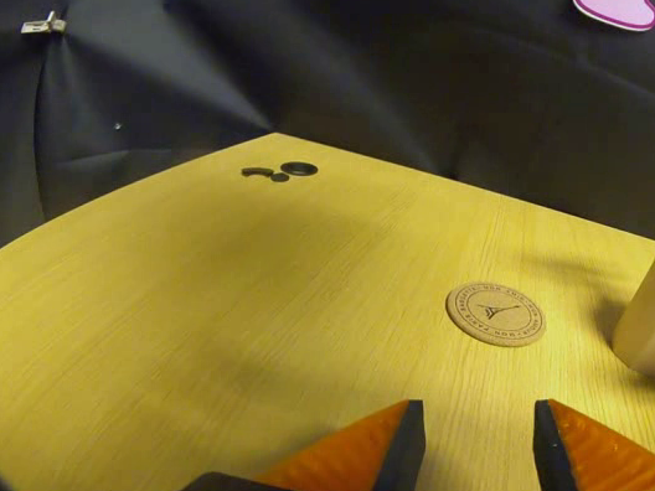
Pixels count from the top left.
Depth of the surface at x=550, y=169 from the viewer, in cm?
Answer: 50.9 cm
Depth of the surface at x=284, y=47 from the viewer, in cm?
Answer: 56.7 cm
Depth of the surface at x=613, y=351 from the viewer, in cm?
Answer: 26.9 cm
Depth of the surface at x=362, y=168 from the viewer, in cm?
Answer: 60.2 cm
